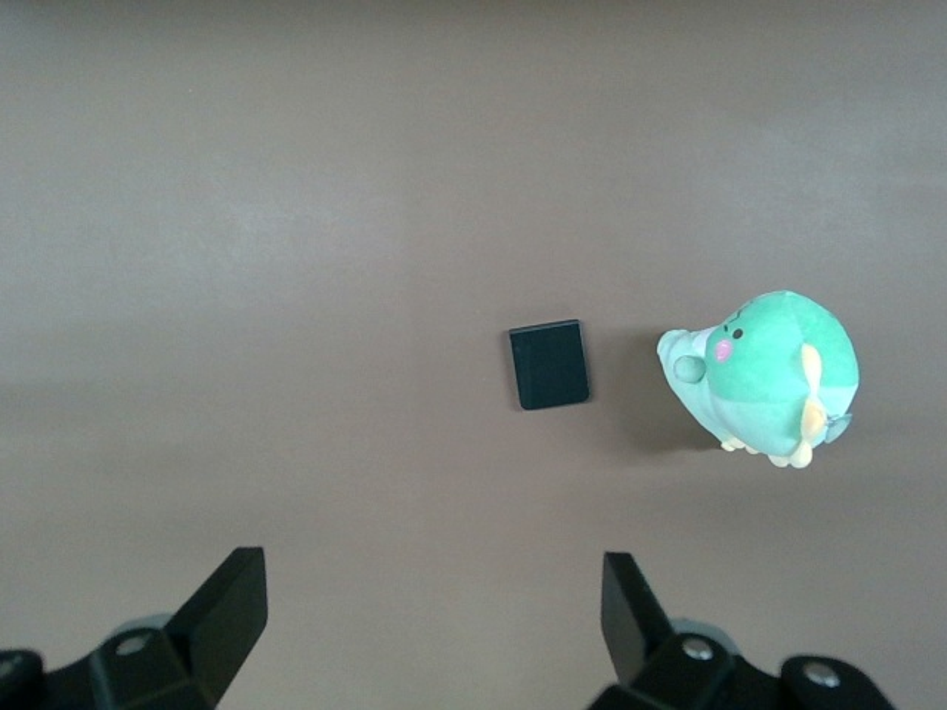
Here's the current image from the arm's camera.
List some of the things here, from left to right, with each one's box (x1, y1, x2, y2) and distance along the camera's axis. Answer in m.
- black square block: [509, 320, 590, 410], 0.586 m
- teal plush toy: [658, 291, 858, 467], 0.406 m

